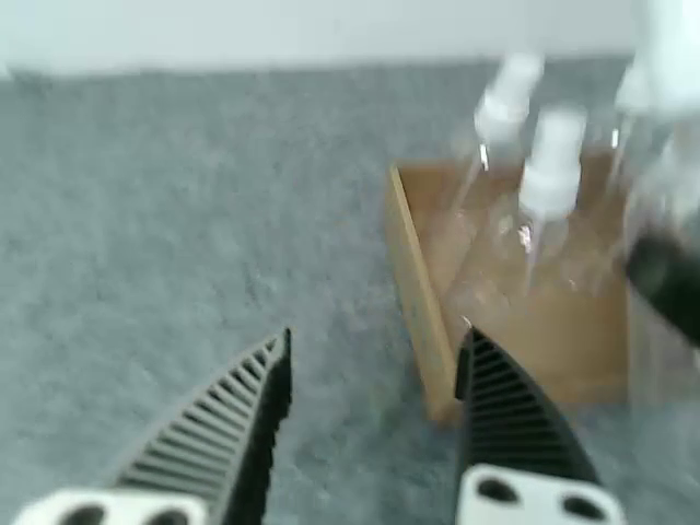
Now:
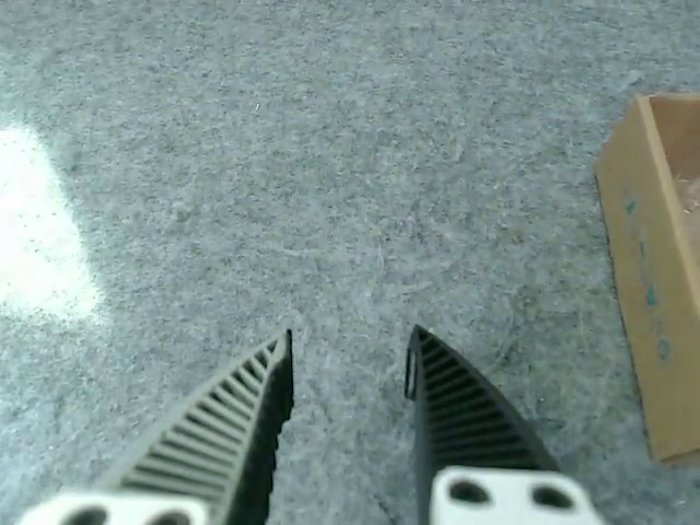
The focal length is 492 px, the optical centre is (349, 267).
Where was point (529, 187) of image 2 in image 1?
[335, 239]
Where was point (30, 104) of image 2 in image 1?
out of view
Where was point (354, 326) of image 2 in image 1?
hidden
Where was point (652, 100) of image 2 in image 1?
[400, 169]
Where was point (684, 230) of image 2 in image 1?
[421, 262]
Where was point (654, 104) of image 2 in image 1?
[403, 172]
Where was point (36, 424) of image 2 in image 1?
out of view
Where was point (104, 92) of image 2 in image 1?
out of view
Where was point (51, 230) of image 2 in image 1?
out of view
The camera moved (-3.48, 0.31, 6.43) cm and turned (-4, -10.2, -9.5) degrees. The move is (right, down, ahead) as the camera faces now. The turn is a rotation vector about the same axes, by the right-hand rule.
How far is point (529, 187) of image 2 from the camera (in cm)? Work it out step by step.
Same point in image 1: (335, 239)
Lens distortion: small
Corrected for the turn = (335, 239) rotated by (4, 10.2, 9.5) degrees = (431, 209)
Shift in x = 431 - 529 = -98 px
Pixels from centre = 431 - 349 = 82 px
Depth = (focal length * move right - pixels from centre * move ahead) / shift = (492 * (-3.48) - 82 * 6.43) / (-98) = (-1712.16 - 527.26) / (-98) = -2239.42 / (-98) = 22.9 cm
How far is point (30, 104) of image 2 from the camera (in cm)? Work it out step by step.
Same point in image 1: out of view, so can't triangulate
Depth ≈ 27.9 cm
